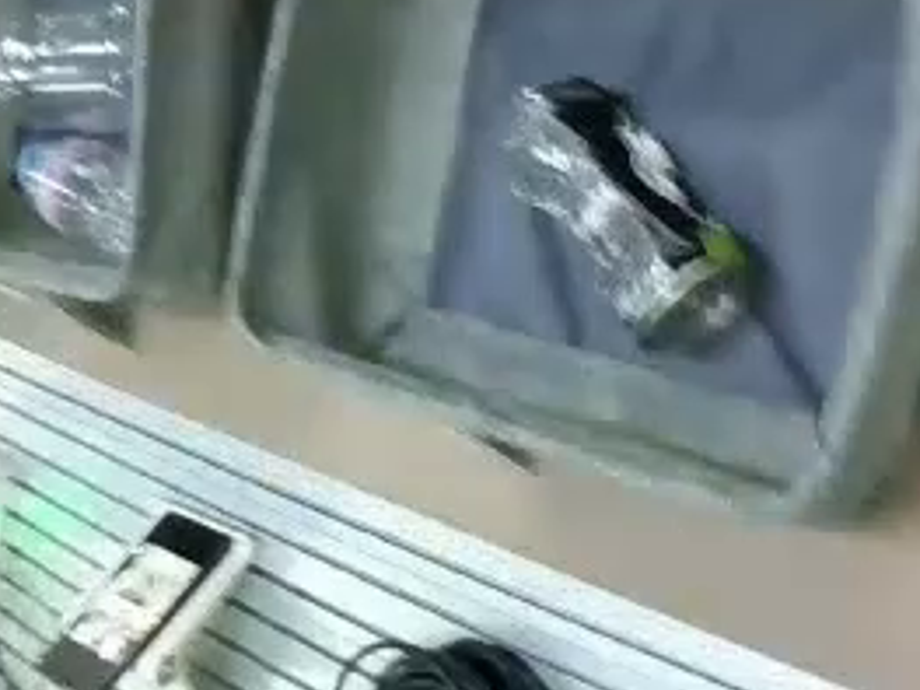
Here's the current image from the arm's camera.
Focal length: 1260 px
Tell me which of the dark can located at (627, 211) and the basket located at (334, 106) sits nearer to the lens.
dark can

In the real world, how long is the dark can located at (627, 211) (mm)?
121

